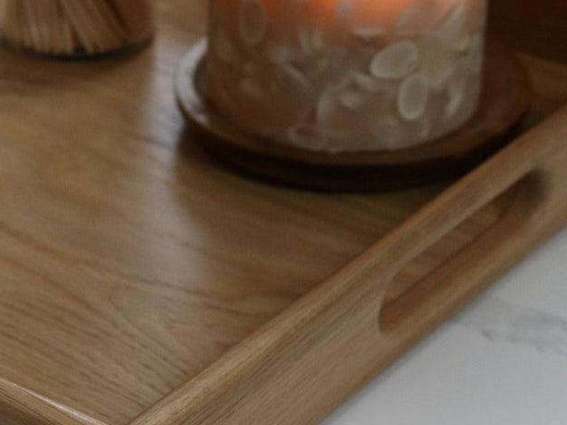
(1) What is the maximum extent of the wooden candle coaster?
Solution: 11.3 cm
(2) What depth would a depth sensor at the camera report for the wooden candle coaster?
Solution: 76.3 cm
